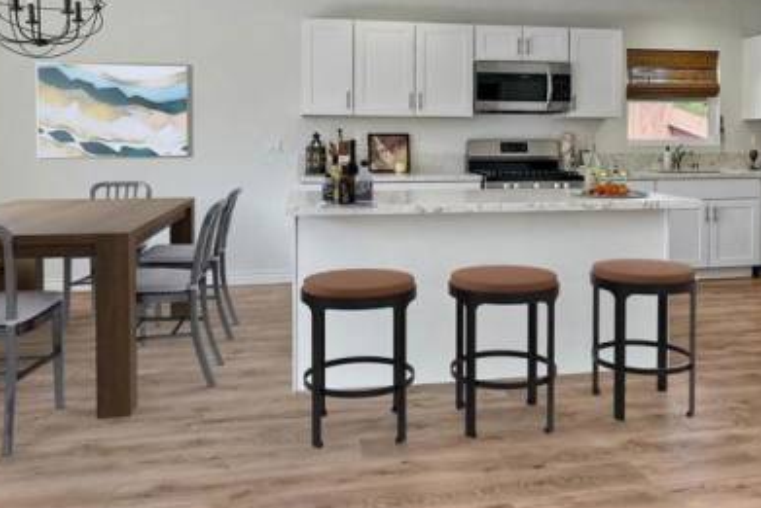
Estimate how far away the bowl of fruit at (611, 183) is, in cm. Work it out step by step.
Endpoints: (584, 189), (632, 189)
Physical span ≈ 23.4 cm
Apparent span = 632 - 584 = 48 px
Focal length ≈ 760 px
Distance = focal length × physical span / apparent span = 760 × 23.4 / 48 = 370.5 cm
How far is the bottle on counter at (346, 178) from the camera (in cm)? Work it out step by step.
Endpoints: (349, 152), (345, 204)
Physical span ≈ 23.7 cm
Apparent span = √((349 - 345)² + (204 - 152)²) = 52 px
Distance = focal length × physical span / apparent span = 760 × 23.7 / 52 = 346.4 cm
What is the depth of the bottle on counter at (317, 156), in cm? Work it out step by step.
Endpoints: (315, 130), (315, 176)
Physical span ≈ 34.2 cm
Apparent span = 176 - 130 = 46 px
Distance = focal length × physical span / apparent span = 760 × 34.2 / 46 = 565.0 cm
